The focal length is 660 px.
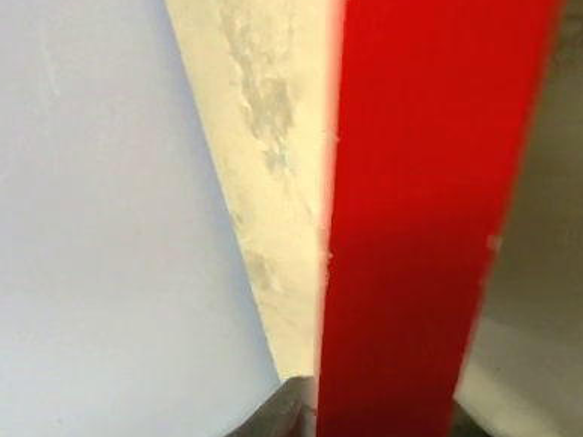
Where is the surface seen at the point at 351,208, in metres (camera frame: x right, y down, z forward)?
(0.008, -0.001, 0.082)

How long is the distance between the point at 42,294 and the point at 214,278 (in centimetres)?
16.7

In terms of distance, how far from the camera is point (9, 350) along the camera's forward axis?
2.036 ft

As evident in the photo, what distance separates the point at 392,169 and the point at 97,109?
2.005ft

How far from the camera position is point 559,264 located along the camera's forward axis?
327 mm

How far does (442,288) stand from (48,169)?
23.62 inches

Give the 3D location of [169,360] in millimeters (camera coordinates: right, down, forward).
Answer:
(-125, 149, 690)

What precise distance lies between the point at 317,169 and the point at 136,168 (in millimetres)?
232

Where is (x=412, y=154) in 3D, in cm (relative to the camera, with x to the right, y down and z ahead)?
(1.4, -0.8, 7.7)

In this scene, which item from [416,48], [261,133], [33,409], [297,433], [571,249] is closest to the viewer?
[416,48]

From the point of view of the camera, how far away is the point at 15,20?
2.033 feet

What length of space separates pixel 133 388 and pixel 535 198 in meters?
0.482

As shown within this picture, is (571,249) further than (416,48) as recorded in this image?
Yes

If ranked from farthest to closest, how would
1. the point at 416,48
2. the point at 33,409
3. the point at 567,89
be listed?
the point at 33,409 → the point at 567,89 → the point at 416,48

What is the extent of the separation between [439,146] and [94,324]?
623 mm

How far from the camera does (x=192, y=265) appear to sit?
2.287 ft

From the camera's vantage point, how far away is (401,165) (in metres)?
0.078

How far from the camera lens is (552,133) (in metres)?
0.309

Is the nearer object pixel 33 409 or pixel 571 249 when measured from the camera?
pixel 571 249

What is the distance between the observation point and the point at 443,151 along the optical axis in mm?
77

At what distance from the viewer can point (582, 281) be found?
0.318 m

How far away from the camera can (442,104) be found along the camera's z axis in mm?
74
